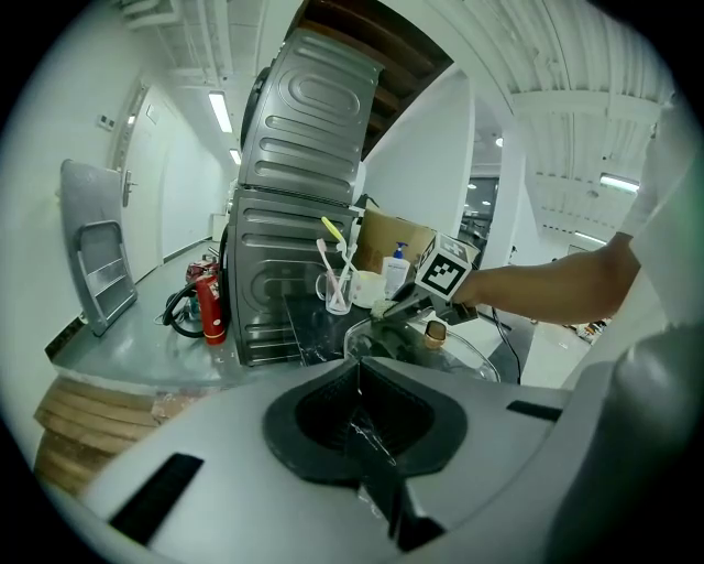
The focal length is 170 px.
For the ribbed grey metal cabinet at (296, 237) and the point at (427, 360), whose distance to the camera is larger?
=> The ribbed grey metal cabinet at (296, 237)
Which of the point at (437, 163) or the point at (212, 376) is the shorter distance from the camera?
=> The point at (212, 376)
I need to know if the point at (459, 174) is closer than 2000 millimeters to the camera. (Y/N)
=> Y
Under 1000 millimeters from the camera, the point at (310, 181)? (Y/N)
=> Y
Where along the depth axis is the point at (245, 362), counting from the camera?
=> 730 millimeters
What depth does the camera see the point at (406, 228) at?
=> 737 millimeters
